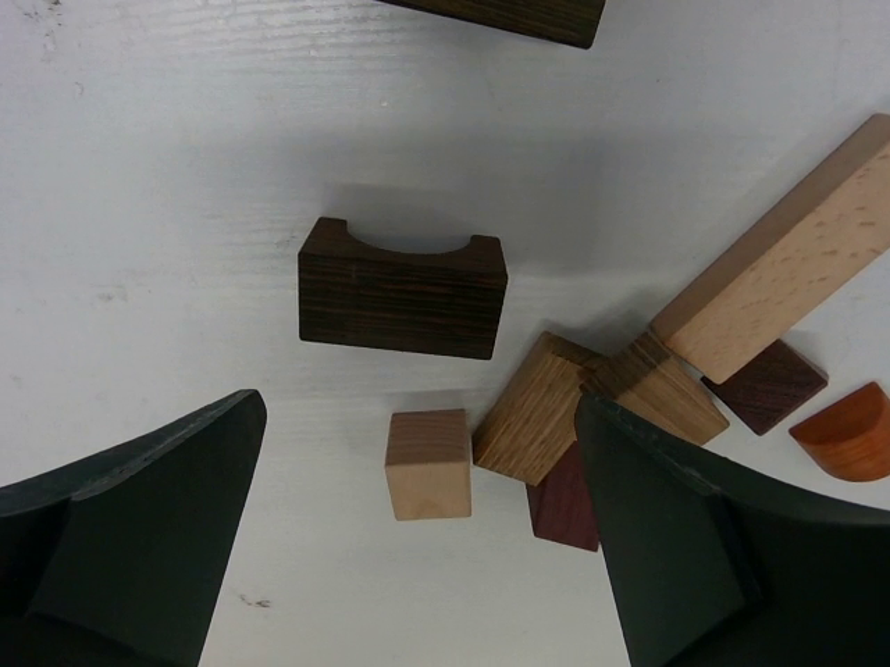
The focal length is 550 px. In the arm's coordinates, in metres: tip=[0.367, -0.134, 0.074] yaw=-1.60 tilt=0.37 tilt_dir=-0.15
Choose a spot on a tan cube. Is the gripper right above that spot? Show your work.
Tan cube: pixel (427, 450)
Going straight down, the gripper lands at: (419, 360)
Error right in the picture ~ 0.001 m
Error up in the picture ~ -0.044 m
Picture right, in the arm's axes = (cos(yaw), sin(yaw)) = (cos(-1.60), sin(-1.60)) = (-0.029, -1.000)
Picture up, in the arm's axes = (-sin(yaw), cos(yaw)) = (1.000, -0.029)
Move = error right * picture right + error up * picture up = 0.001 * (-0.029, -1.000) + (-0.044) * (1.000, -0.029) = (-0.044, 0.000) m
Goal = tip + move = (0.367, -0.134) + (-0.044, 0.000) = (0.323, -0.134) m
Distance to move = sqrt((-0.044)**2 + 0.000**2) = 0.044 m
Lined up (within 0.02 m)? 0.044 >= 0.02, so no
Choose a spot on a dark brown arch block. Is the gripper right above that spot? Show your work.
Dark brown arch block: pixel (366, 295)
Going straight down, the gripper lands at: (419, 360)
Error right in the picture ~ -0.016 m
Error up in the picture ~ 0.023 m
Picture right, in the arm's axes = (cos(yaw), sin(yaw)) = (cos(-1.60), sin(-1.60)) = (-0.029, -1.000)
Picture up, in the arm's axes = (-sin(yaw), cos(yaw)) = (1.000, -0.029)
Move = error right * picture right + error up * picture up = -0.016 * (-0.029, -1.000) + 0.023 * (1.000, -0.029) = (0.023, 0.015) m
Goal = tip + move = (0.367, -0.134) + (0.023, 0.015) = (0.390, -0.119) m
Distance to move = sqrt(0.023**2 + 0.015**2) = 0.027 m
Lined up (within 0.02 m)? 0.027 >= 0.02, so no
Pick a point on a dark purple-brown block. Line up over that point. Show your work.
Dark purple-brown block: pixel (776, 381)
Going straight down, the gripper lands at: (419, 360)
Error right in the picture ~ 0.128 m
Error up in the picture ~ -0.019 m
Picture right, in the arm's axes = (cos(yaw), sin(yaw)) = (cos(-1.60), sin(-1.60)) = (-0.029, -1.000)
Picture up, in the arm's axes = (-sin(yaw), cos(yaw)) = (1.000, -0.029)
Move = error right * picture right + error up * picture up = 0.128 * (-0.029, -1.000) + (-0.019) * (1.000, -0.029) = (-0.023, -0.127) m
Goal = tip + move = (0.367, -0.134) + (-0.023, -0.127) = (0.344, -0.261) m
Distance to move = sqrt((-0.023)**2 + (-0.127)**2) = 0.129 m
Lined up already (within 0.02 m)? 0.129 >= 0.02, so no
